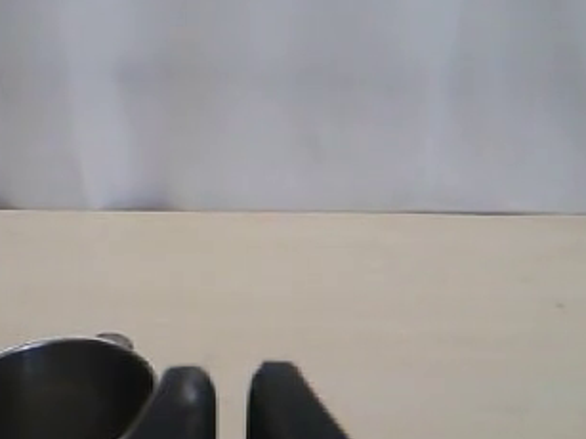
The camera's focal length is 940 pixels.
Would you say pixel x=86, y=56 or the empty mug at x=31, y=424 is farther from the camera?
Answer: pixel x=86, y=56
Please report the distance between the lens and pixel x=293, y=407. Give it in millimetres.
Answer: 103 millimeters
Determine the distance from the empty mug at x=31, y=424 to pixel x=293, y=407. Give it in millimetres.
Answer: 325 millimeters
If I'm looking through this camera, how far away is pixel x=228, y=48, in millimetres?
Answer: 707 millimeters
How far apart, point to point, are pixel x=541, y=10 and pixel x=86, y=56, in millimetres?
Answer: 336 millimeters
